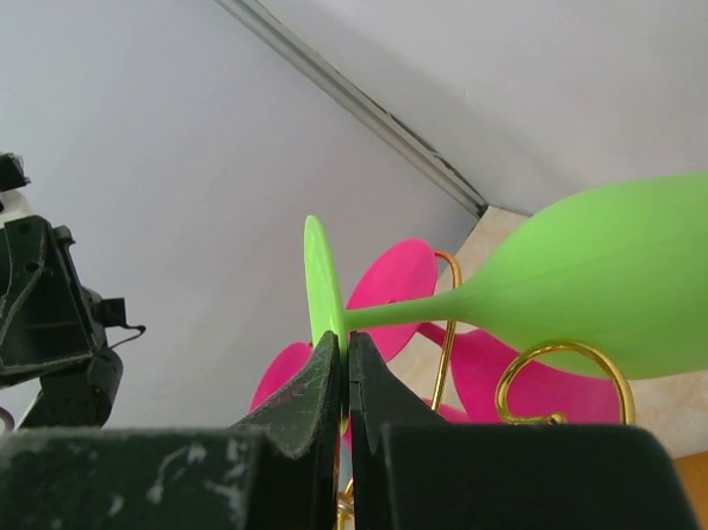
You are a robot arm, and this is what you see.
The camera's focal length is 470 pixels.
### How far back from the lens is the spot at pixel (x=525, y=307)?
16 centimetres

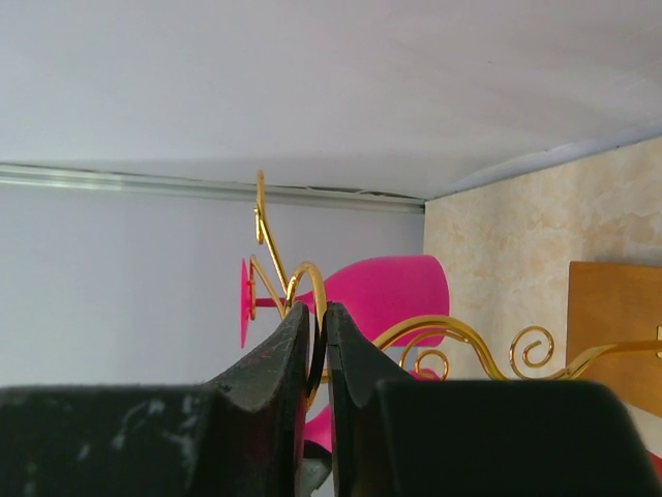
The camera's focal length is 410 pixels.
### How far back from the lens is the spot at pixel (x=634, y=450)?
3 centimetres

